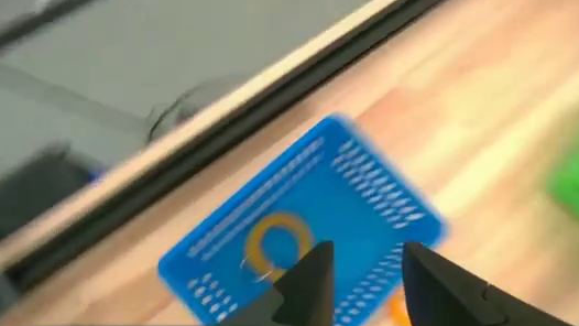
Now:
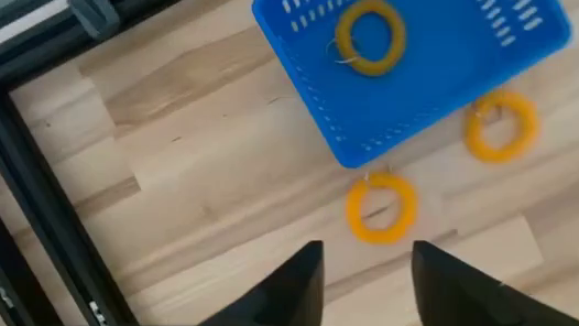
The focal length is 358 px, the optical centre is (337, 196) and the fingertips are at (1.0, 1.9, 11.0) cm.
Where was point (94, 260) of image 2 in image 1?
out of view
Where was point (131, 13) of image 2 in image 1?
[33, 280]
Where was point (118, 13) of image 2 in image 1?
[17, 287]
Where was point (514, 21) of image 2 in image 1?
[401, 213]
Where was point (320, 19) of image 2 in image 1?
[226, 246]
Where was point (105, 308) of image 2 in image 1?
out of view
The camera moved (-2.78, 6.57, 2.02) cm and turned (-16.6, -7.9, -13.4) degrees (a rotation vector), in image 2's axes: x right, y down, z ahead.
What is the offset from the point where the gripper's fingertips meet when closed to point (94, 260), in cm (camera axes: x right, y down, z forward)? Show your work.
Same point in image 1: out of view, so can't triangulate
Depth by eye ≈ 27.0 cm
Right of the camera ≈ -18.6 cm
Down from the camera ≈ 4.9 cm
Offset = (right, down, depth) − fingertips = (-18.6, 4.9, 27.0) − (1.0, 1.9, 11.0) = (-19.6, 3.0, 16.0) cm
Between the fingers? no
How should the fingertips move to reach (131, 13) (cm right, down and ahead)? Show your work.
Same point in image 1: (33, 280)
Lens distortion: small
With the camera's turn undone = (33, 280) rotated by (16.6, 7.9, 13.4) degrees = (110, 112)
Disparity in y = 112 − 13 = 99 px
Pixels from centre = 112 − 196 = -84 px
Depth = (focal length × move down − pixels from centre × move ahead) ÷ disparity = (358 × 6.57 − (-84) × 2.02) ÷ 99 = (2352.06 − (-169.68)) ÷ 99 = 2521.74 ÷ 99 = 25.5 cm
Right of the camera ≈ -14.9 cm
Down from the camera ≈ -13.2 cm
Offset = (right, down, depth) − fingertips = (-14.9, -13.2, 25.5) − (1.0, 1.9, 11.0) = (-15.9, -15.1, 14.5) cm
Between the fingers? no
